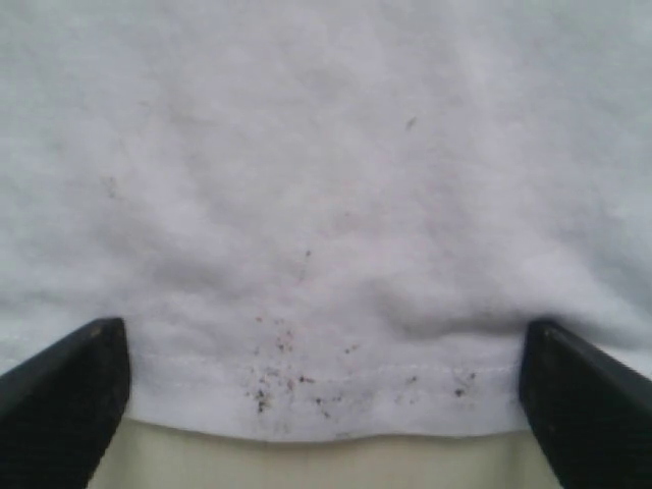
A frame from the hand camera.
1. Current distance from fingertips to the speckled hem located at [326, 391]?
0.9 centimetres
